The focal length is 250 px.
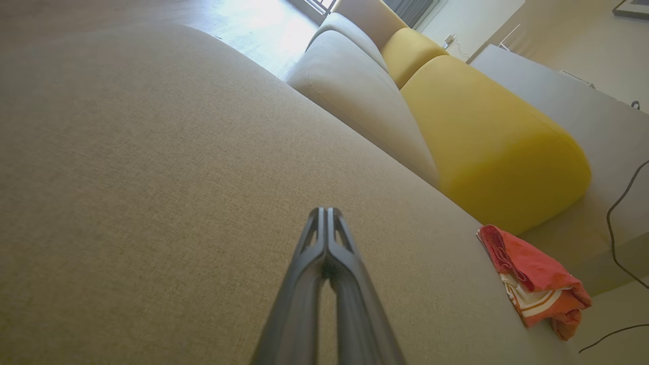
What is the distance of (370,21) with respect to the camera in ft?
7.73

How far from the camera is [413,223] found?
37.4 centimetres

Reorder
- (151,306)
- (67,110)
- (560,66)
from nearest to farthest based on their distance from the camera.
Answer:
1. (151,306)
2. (67,110)
3. (560,66)

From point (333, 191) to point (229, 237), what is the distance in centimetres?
14.2

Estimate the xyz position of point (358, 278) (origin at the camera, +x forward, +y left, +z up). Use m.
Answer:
(0.070, -0.010, -0.030)

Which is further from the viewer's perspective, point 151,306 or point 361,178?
point 361,178

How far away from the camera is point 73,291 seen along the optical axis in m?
0.13

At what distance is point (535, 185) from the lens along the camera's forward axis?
2.367ft

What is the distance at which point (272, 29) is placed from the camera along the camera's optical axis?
1889mm

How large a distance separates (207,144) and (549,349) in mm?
622

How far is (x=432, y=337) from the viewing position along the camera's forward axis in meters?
0.26

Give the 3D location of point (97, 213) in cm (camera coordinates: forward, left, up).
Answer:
(15.7, 14.9, -2.6)

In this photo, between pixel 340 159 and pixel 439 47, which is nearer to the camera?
pixel 340 159

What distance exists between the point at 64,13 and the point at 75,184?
1.12m

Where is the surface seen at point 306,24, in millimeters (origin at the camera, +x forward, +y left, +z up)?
(2729, 183, 1679)

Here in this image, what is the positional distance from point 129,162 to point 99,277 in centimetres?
8.7

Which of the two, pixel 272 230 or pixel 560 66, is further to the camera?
pixel 560 66

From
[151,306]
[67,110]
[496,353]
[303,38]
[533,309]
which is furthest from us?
[303,38]

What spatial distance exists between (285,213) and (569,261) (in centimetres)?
90.3

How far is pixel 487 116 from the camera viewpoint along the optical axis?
84.2 centimetres

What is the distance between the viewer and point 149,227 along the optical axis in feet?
0.56

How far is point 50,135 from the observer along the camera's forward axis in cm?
17.0

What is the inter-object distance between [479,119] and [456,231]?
1.956ft
